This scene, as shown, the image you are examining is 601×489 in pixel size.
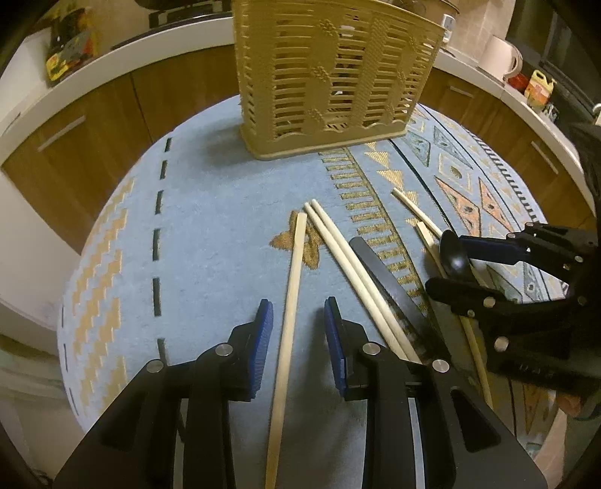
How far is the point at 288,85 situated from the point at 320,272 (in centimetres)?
13.1

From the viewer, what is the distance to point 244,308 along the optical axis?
127mm

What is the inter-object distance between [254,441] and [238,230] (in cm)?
13.2

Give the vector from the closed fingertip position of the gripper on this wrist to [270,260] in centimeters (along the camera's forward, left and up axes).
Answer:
(1.2, 1.9, 2.8)

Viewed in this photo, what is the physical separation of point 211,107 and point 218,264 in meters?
0.214

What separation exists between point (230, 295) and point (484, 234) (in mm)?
225

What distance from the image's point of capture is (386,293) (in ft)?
0.449

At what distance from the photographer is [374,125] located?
19.5cm

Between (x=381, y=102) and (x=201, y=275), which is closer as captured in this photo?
(x=201, y=275)

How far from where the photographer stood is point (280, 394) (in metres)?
0.105

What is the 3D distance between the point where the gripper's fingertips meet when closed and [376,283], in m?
0.051

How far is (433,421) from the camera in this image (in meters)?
0.047

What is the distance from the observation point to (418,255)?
0.501ft

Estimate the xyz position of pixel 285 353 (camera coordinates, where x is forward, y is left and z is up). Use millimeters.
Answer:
(116, 8, -56)

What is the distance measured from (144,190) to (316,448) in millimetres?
228

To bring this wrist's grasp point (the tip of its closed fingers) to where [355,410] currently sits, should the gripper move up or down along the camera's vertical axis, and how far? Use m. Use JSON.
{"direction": "down", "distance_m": 0.055}

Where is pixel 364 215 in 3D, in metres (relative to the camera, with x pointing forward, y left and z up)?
(0.165, -0.047, 0.025)

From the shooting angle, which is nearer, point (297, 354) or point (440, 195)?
point (297, 354)

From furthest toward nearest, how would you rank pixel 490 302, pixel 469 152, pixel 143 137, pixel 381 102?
pixel 143 137 > pixel 469 152 > pixel 381 102 > pixel 490 302

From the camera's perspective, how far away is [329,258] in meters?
0.146

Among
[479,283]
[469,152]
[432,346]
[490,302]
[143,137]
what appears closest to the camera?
[490,302]

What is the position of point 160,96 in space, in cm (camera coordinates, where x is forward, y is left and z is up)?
(27.4, 23.7, 25.8)

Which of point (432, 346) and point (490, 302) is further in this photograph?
point (432, 346)

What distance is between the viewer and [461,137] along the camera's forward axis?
0.256 metres

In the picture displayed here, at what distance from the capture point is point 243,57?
0.386ft

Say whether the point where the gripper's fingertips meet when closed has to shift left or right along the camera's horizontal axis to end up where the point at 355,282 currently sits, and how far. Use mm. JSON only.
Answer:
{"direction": "right", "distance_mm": 34}

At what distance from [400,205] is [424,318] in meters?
0.092
